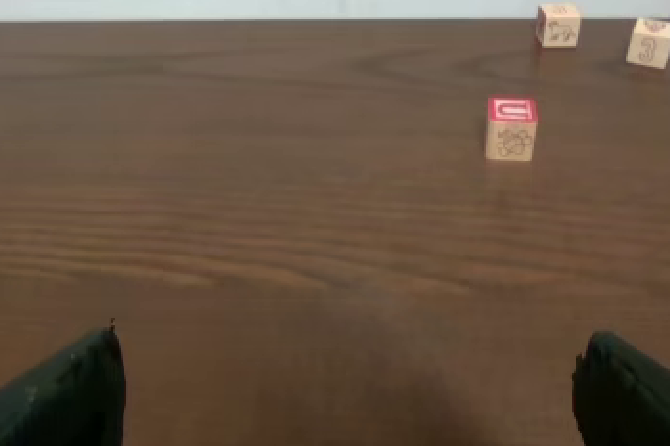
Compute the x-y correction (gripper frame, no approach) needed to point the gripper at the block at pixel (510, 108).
right by 10.2 centimeters; down by 8.2 centimeters
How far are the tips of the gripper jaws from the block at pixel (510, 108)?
32.6 centimeters
